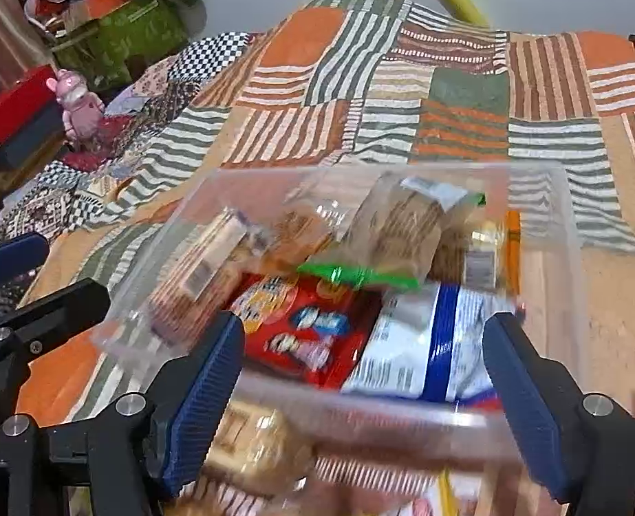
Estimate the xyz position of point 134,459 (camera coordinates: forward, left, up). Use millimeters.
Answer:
(67, 34, -37)

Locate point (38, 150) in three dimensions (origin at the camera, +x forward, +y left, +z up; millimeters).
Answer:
(954, 770, 268)

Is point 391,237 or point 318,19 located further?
point 318,19

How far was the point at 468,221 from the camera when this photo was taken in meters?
0.250

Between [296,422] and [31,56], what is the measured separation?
1871 millimetres

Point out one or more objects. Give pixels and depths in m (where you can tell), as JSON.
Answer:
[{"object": "green seal", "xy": [360, 275], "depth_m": 0.204}, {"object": "long wafer pack", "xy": [199, 263], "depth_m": 0.276}, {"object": "red pack", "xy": [305, 318], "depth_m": 0.249}, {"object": "clear plastic bin", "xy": [574, 242]}]

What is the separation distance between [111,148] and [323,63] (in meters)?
0.578

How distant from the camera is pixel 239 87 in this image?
651 mm

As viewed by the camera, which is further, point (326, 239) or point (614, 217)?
point (614, 217)

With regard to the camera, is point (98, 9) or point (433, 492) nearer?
point (433, 492)

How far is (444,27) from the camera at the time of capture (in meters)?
0.690

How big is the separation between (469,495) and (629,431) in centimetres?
14.7

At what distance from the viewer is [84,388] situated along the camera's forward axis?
1.008ft

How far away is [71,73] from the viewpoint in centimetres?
90.4

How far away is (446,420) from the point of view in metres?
0.147

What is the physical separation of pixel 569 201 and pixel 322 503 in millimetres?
208

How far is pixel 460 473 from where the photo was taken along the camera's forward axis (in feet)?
0.617

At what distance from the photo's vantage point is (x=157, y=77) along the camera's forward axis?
1076 millimetres
